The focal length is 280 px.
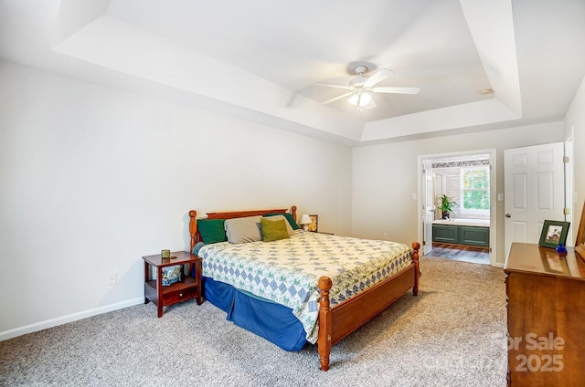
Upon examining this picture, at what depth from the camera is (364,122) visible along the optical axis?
586 centimetres

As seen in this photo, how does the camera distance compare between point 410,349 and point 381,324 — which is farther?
point 381,324

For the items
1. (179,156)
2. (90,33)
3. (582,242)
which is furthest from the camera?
(179,156)

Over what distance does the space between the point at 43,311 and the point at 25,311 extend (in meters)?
0.13

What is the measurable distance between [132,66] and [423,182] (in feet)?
17.8

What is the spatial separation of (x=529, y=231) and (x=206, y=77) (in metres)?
5.30

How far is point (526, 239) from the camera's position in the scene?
14.7 ft

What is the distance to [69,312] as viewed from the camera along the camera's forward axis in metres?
2.82

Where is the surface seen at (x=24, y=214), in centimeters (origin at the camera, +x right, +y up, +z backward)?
(-250, -20, -259)

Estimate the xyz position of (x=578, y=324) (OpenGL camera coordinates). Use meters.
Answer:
(1.49, -0.68, -1.45)

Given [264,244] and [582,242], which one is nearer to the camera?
[582,242]

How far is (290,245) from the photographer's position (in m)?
3.57

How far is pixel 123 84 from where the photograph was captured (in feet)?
9.87

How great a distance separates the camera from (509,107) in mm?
4188

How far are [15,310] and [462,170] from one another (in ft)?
30.5

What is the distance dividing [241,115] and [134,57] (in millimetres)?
1614

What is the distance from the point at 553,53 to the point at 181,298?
4.19 metres

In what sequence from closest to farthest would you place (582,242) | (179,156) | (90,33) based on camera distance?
1. (582,242)
2. (90,33)
3. (179,156)

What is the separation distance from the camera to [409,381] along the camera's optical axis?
192 cm

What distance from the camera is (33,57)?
2.44 metres

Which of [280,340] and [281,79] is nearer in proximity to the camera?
[280,340]

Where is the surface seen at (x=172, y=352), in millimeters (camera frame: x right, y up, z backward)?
(-987, -1310, -2283)

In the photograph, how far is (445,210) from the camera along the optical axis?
7691 millimetres
